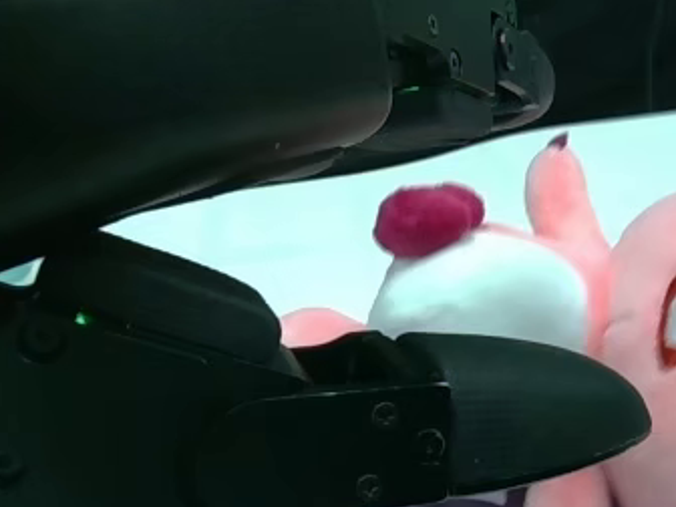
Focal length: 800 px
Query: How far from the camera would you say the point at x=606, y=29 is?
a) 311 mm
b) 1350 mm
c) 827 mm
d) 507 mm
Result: c
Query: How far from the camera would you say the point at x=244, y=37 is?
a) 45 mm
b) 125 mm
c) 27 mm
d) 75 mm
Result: d
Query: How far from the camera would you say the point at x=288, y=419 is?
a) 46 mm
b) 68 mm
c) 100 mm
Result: c
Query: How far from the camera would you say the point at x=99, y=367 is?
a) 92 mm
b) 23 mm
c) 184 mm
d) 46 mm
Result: a
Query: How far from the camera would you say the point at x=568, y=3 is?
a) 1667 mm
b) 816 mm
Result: b
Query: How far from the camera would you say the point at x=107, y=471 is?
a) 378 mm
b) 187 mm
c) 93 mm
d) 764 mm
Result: c
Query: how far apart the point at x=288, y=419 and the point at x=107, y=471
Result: 22 mm
